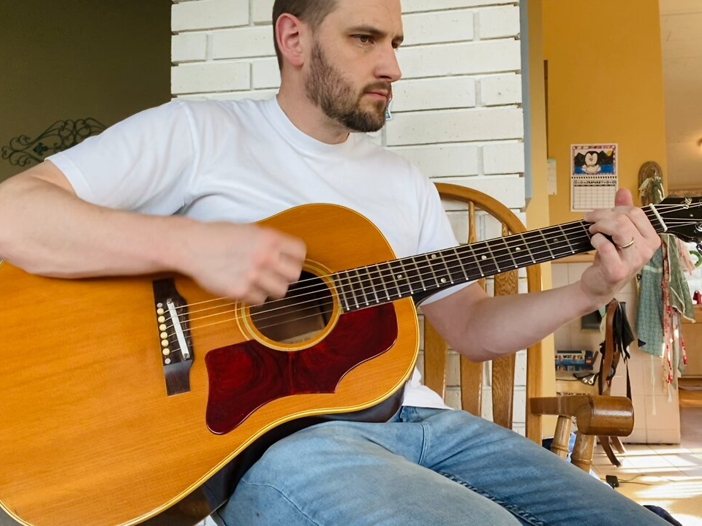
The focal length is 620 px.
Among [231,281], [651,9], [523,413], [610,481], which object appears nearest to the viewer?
[231,281]

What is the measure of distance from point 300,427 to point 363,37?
730 mm

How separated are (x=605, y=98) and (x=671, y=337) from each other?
5.71ft

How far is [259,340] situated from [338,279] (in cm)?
17

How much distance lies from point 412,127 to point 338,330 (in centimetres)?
90

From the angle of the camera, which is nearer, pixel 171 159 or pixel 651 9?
pixel 171 159

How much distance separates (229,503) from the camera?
90 cm

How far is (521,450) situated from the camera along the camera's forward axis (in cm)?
100

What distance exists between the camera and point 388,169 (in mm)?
1291

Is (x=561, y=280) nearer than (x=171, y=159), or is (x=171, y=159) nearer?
(x=171, y=159)

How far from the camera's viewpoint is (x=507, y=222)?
1.51m

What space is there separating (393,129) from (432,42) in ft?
0.87

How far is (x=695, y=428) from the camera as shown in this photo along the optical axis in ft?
15.6

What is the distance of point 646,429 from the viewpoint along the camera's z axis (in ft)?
13.6

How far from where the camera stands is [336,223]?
1.08 m

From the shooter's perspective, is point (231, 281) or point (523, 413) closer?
point (231, 281)

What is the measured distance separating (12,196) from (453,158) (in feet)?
3.70

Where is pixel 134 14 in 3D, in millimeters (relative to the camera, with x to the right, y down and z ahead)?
(-1655, -1901, 4711)

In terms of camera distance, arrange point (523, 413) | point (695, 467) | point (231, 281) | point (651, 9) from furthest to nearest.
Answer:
point (651, 9) → point (695, 467) → point (523, 413) → point (231, 281)

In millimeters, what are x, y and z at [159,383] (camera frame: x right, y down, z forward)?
(-269, 169, 864)

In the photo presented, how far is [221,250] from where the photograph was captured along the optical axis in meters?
0.85

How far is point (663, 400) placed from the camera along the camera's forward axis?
4114 mm

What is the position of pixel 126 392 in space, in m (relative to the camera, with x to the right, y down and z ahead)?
(-0.31, 0.18, 0.85)
